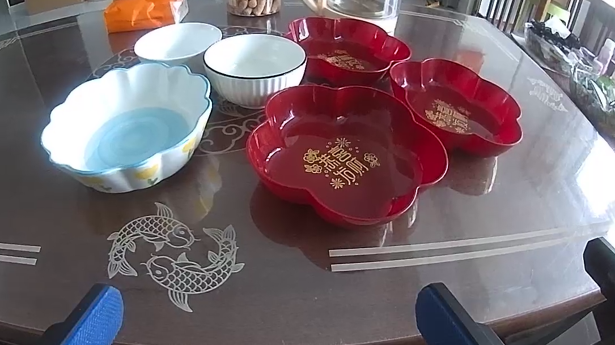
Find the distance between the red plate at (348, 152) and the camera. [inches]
13.3in
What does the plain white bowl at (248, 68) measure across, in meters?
0.102m
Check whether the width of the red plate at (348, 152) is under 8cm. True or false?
False
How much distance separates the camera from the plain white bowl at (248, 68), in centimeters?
40.6cm
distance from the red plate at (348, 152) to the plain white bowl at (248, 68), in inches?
6.5in
